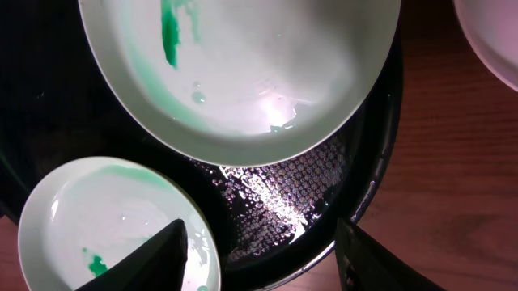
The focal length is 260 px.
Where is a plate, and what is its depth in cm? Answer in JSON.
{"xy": [241, 77], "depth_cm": 17.9}
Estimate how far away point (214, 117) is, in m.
0.19
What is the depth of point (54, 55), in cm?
20.3
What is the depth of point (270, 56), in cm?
17.1
